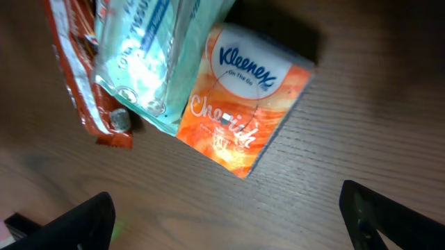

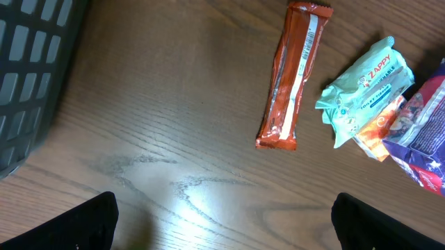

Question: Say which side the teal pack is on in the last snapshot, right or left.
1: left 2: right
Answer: 2

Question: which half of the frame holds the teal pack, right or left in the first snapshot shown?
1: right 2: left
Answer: 2

